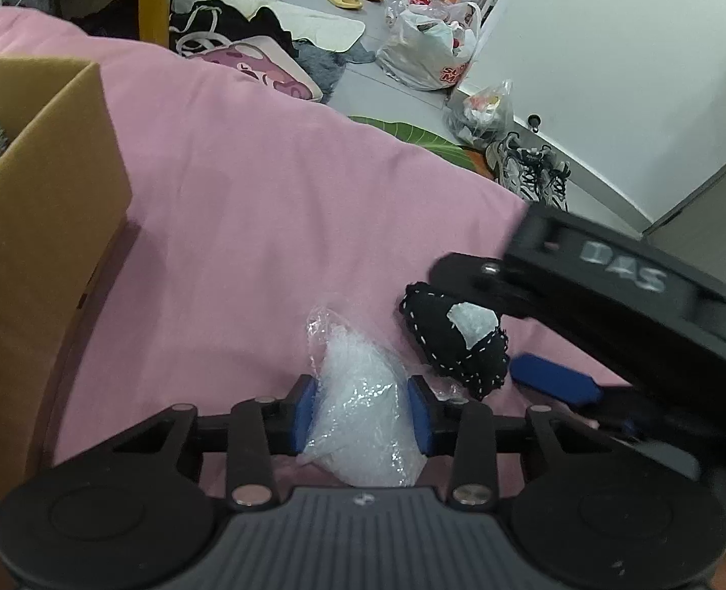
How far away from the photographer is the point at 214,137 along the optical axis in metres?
0.18

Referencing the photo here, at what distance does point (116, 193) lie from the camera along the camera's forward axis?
13.0cm

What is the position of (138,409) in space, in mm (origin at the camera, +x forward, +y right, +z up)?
(122, -87, -44)

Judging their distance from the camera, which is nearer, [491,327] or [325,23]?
[491,327]

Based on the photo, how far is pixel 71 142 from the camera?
0.09 metres

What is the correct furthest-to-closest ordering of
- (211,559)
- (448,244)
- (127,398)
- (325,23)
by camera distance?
1. (325,23)
2. (448,244)
3. (127,398)
4. (211,559)

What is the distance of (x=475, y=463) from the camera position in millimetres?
70

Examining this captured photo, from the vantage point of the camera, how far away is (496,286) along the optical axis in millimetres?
109

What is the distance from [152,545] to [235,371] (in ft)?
0.33

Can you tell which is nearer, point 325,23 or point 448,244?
point 448,244

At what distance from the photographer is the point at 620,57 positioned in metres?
0.71

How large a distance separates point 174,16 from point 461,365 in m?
1.09

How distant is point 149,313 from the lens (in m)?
0.14

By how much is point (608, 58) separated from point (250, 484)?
1213 millimetres

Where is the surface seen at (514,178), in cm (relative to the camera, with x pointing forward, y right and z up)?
(86.6, 38.2, 29.4)

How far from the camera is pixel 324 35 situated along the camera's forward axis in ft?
3.37

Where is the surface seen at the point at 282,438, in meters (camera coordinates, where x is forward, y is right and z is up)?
(0.095, -0.022, -0.039)

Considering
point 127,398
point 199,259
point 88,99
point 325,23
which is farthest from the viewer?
point 325,23

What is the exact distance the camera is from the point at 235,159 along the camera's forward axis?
180 millimetres

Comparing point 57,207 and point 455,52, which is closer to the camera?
point 57,207

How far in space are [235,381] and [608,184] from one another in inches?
52.66

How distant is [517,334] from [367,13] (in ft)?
5.04

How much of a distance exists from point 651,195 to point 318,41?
1.25 m
